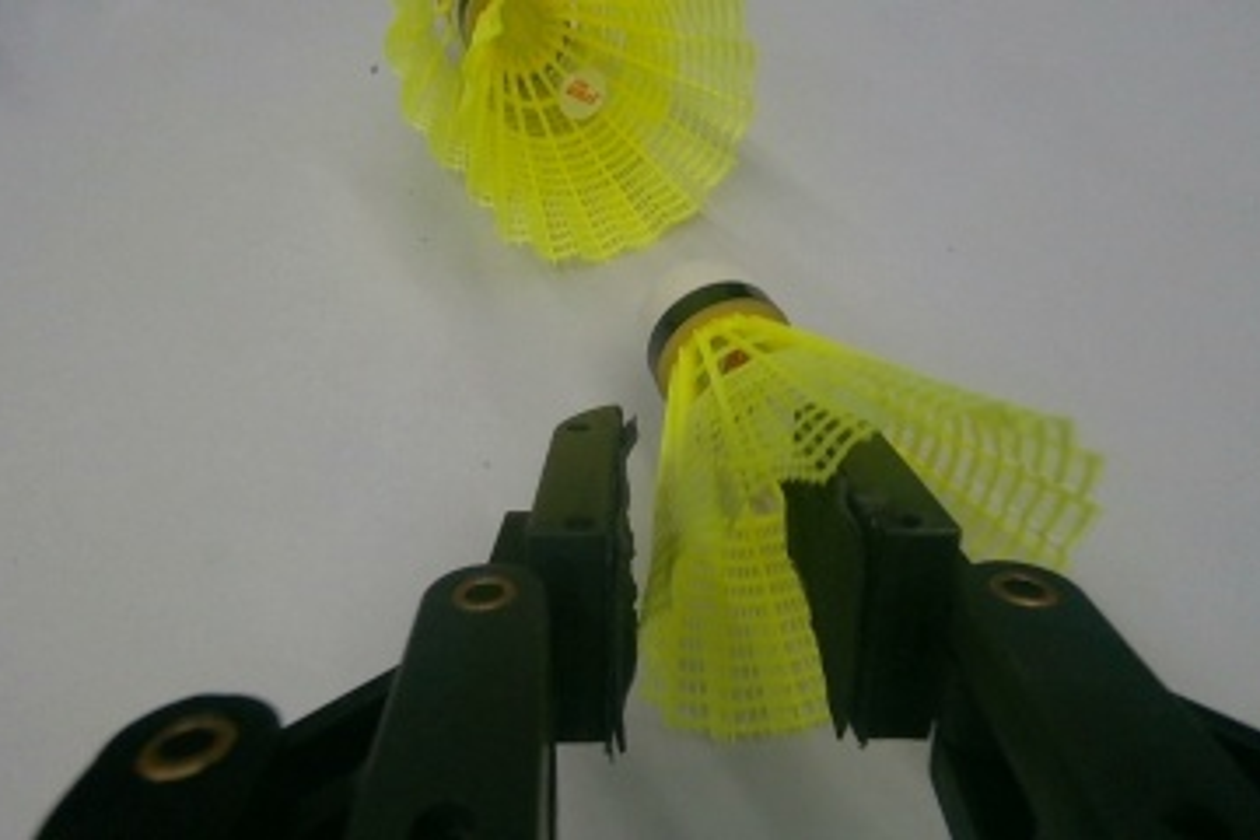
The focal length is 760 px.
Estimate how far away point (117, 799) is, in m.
0.051
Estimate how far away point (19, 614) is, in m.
0.131
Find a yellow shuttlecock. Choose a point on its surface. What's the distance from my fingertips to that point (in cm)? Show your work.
Where the fingertips would meet: at (706, 464), depth ~ 11.2 cm
Yellow shuttlecock: at (572, 96), depth ~ 18.2 cm
Ahead = object depth - fingertip depth = 18.2 - 11.2 = 7.0 cm
Right of the fingertips ~ -2.7 cm
Down from the fingertips ~ -8.4 cm
Distance = sqrt(ahead**2 + right**2 + down**2) = sqrt(7.0**2 + (-2.7)**2 + (-8.4)**2) = 11.3 cm
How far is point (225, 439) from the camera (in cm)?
14.9
